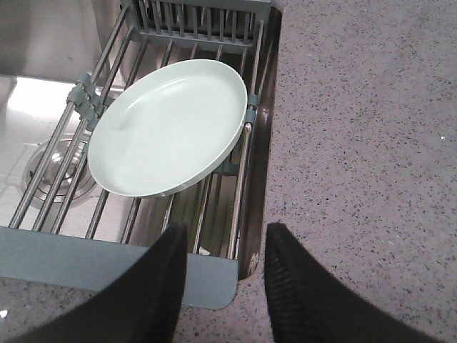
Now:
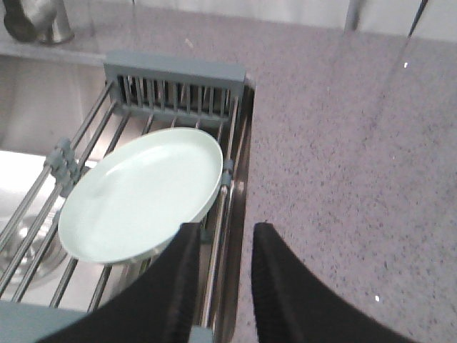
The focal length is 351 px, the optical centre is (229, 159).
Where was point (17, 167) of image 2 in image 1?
[40, 95]
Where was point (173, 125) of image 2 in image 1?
[193, 53]
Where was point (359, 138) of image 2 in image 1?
[395, 68]
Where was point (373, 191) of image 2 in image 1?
[404, 128]
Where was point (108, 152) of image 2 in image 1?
[129, 82]
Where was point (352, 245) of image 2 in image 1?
[378, 185]
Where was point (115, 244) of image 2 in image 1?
[142, 179]
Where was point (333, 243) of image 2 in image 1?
[359, 182]
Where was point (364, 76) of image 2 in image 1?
out of view
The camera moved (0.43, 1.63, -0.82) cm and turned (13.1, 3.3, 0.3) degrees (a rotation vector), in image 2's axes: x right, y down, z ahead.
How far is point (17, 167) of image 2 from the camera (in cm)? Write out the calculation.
In image 1: (40, 95)
Lens distortion: small
Without the rotation = (40, 95) rotated by (-13.1, -3.3, -0.3) degrees = (16, 176)
Disparity in y = 176 - 167 = 9 px, too small to triangulate
Depth by eye ≈ 60.4 cm
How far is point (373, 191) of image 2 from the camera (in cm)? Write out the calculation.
In image 1: (404, 128)
Lens distortion: small
Without the rotation = (404, 128) rotated by (-13.1, -3.3, -0.3) degrees = (380, 208)
Disparity in y = 208 - 191 = 17 px
Pixels from centre = 208 - 159 = 49 px
Depth = (focal length · move down - pixels from centre · move ahead) / disparity = (351 · 1.63 - 49 · (-0.82)) / 17 = (572.13 - (-40.18)) / 17 = 612.31 / 17 = 36.0 cm
